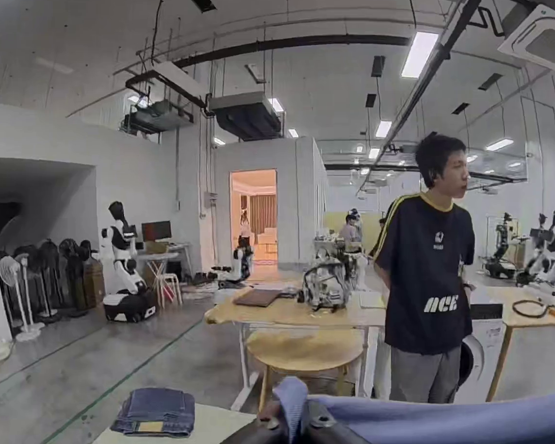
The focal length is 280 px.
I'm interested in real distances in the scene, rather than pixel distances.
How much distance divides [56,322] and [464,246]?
4.606 m

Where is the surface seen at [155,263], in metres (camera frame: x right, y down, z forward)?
(-2.011, 0.619, 4.241)

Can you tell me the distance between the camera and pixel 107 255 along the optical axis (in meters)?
3.075

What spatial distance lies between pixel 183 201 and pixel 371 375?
5334 mm

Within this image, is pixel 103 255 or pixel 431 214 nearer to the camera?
pixel 431 214

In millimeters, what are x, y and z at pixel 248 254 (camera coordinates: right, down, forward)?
(-378, 412, 3524)

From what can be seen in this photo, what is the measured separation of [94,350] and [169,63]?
11.662 feet

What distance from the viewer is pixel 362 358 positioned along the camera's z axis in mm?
1466

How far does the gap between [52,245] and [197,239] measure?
2.957m

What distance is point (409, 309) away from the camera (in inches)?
37.95

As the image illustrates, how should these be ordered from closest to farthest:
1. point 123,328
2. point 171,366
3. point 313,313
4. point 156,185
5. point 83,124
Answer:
1. point 313,313
2. point 171,366
3. point 123,328
4. point 83,124
5. point 156,185

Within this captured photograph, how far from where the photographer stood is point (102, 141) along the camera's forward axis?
4.193 m

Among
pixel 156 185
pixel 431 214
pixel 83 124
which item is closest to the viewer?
pixel 431 214

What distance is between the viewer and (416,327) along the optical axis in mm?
934

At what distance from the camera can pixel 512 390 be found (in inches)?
53.41

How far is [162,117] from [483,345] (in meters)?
5.862

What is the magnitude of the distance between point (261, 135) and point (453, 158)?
5577mm

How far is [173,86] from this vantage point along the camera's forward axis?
4.154m

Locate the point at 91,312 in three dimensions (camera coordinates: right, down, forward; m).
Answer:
(-2.860, 1.229, 3.451)

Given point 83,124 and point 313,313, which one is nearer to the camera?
point 313,313

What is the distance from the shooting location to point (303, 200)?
600.9 centimetres

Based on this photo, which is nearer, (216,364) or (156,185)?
(216,364)

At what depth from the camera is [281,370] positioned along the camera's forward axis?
52.32 inches
